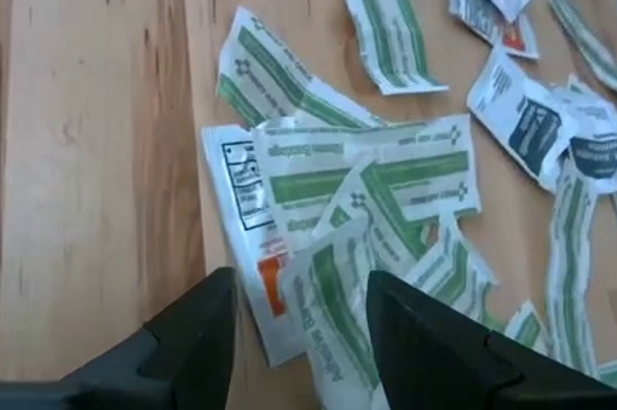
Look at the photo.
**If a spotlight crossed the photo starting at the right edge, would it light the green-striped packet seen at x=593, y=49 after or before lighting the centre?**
Before

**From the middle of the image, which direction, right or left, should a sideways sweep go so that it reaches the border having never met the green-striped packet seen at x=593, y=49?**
Left

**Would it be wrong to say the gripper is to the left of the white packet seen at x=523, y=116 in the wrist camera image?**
No

